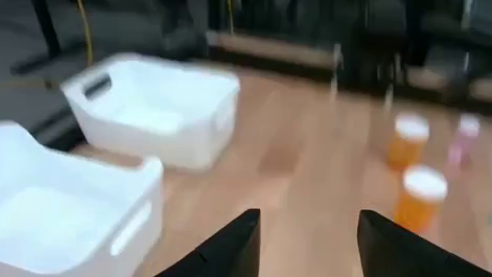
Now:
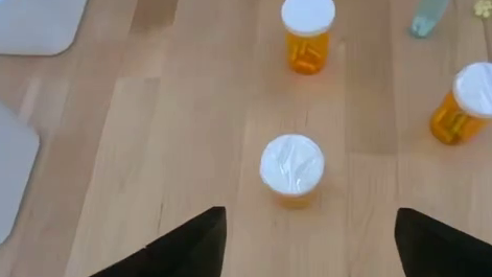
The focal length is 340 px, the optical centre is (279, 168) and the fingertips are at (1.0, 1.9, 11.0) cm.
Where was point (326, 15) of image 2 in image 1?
[441, 190]
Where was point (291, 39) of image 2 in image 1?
[405, 203]
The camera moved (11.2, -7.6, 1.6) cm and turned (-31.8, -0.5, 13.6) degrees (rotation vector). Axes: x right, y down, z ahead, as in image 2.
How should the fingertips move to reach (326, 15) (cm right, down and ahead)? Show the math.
Same point in image 1: (441, 190)
Lens distortion: small
With the camera's turn undone = (441, 190) rotated by (31.8, 0.5, -13.6) degrees = (448, -62)
Parallax in x = 448 - 326 = 122 px
Pixels from centre = 448 - 279 = 169 px
Depth = (focal length * move right - pixels from centre * move ahead) / parallax = (340 * 11.2 - 169 * 1.6) / 122 = (3808 - 270.4) / 122 = 3537.6 / 122 = 29.0 cm
Right of the camera ~ 4.0 cm
Down from the camera ~ -13.2 cm
From the fingertips = (right, down, depth) - fingertips = (4.0, -13.2, 29.0) - (1.0, 1.9, 11.0) = (3.0, -15.1, 18.0) cm
Between the fingers? no
